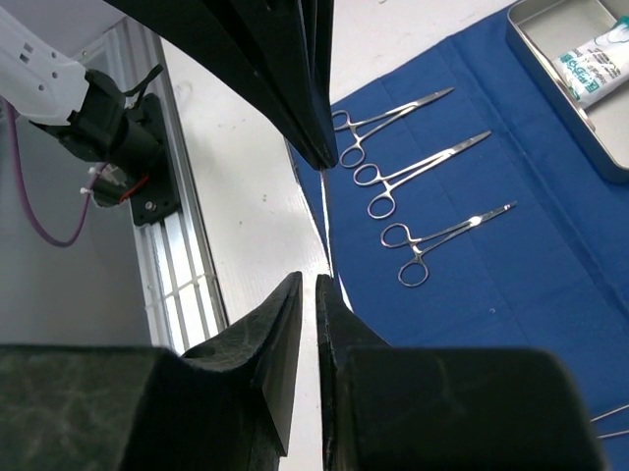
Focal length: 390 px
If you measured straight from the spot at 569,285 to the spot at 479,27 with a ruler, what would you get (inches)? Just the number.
11.2
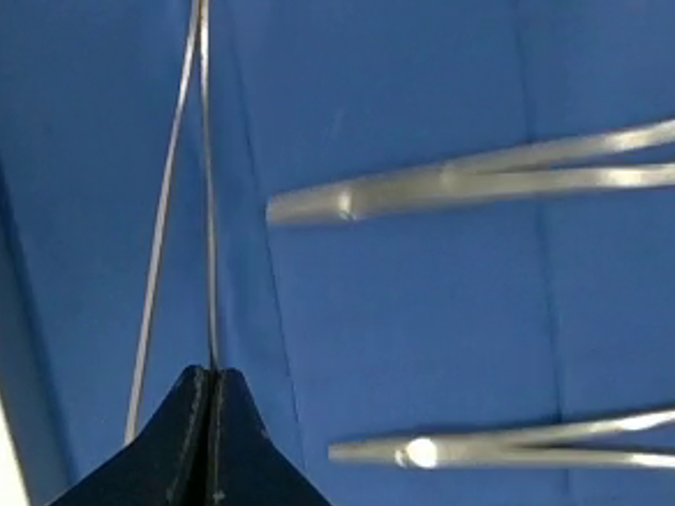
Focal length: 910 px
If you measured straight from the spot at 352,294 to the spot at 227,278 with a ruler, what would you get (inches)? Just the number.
1.2
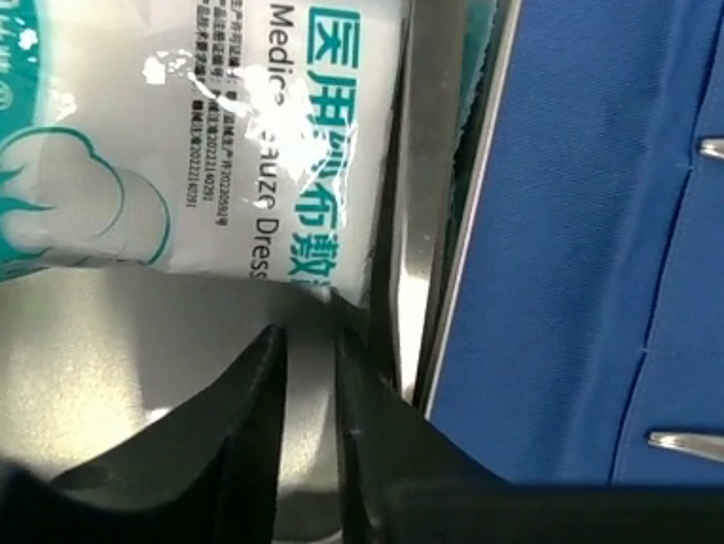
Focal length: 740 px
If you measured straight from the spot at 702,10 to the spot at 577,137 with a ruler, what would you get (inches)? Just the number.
1.4
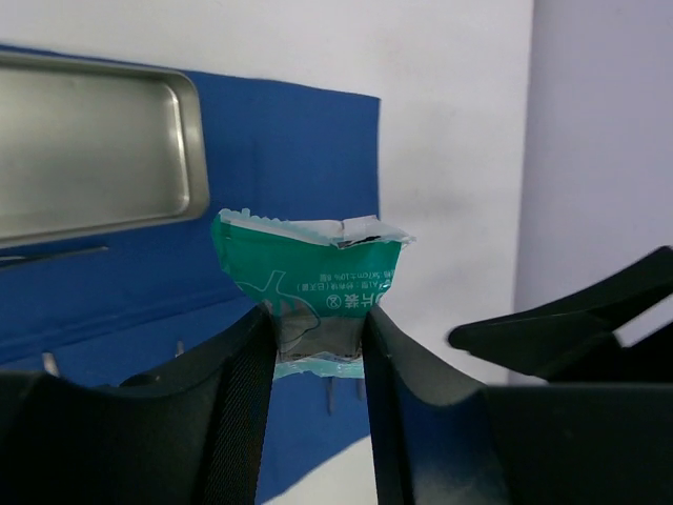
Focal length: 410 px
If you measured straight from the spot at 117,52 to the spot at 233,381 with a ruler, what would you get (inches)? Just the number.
9.5
